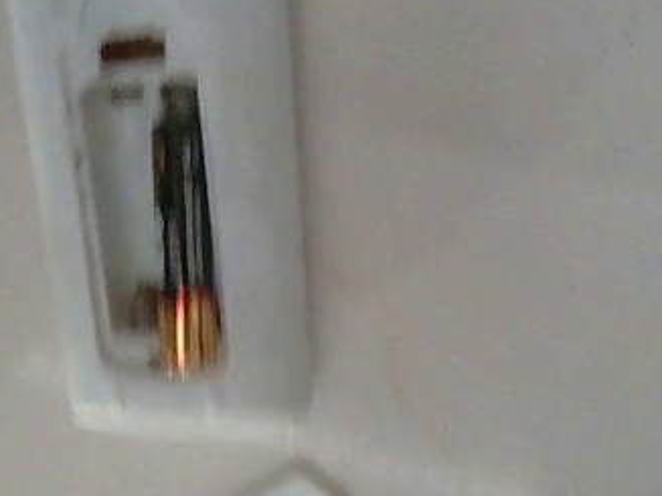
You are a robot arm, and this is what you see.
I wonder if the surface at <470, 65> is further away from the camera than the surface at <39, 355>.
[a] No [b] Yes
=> a
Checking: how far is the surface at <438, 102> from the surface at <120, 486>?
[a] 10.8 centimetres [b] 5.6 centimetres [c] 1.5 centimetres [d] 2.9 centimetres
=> a
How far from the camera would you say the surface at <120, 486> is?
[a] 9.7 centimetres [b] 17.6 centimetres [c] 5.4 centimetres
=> b
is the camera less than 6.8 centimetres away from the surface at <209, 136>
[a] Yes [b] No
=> b
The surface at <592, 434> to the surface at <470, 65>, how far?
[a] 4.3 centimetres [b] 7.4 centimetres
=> b
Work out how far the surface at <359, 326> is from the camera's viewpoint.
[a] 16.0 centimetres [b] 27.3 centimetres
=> a
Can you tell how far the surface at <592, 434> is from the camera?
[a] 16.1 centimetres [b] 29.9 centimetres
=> a
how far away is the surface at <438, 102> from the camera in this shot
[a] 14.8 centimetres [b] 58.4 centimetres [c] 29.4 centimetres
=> a
